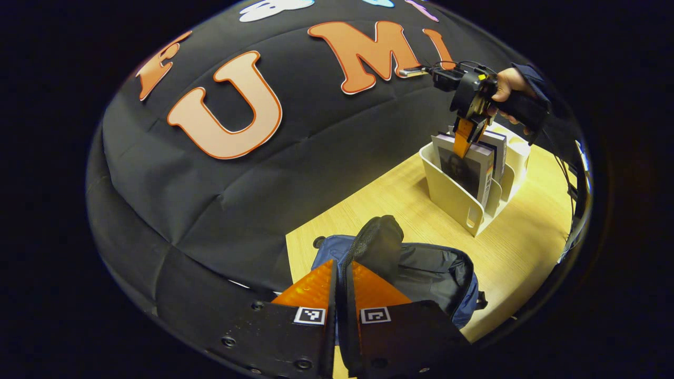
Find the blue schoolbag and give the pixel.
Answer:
(421, 273)

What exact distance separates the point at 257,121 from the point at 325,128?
20.7 cm

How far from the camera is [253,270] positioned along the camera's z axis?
1.856ft

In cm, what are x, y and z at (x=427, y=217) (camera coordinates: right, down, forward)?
(29.1, 8.8, 47.6)

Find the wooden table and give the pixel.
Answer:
[527, 247]

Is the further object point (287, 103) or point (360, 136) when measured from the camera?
point (360, 136)

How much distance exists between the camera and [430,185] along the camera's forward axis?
1.512 ft

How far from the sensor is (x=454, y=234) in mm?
385

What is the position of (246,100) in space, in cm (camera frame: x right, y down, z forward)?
(-24.2, -28.5, 34.7)

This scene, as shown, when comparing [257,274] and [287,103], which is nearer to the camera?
[287,103]

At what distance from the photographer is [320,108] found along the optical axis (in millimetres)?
440

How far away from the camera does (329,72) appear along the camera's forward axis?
0.366m

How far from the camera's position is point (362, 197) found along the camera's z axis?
676 mm

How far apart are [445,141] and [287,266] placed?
789 mm

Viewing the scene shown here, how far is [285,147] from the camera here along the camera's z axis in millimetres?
482

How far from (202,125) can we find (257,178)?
27.5 centimetres

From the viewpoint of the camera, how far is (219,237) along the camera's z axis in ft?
1.570

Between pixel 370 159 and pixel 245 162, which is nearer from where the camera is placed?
pixel 245 162

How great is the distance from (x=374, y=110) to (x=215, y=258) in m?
0.825
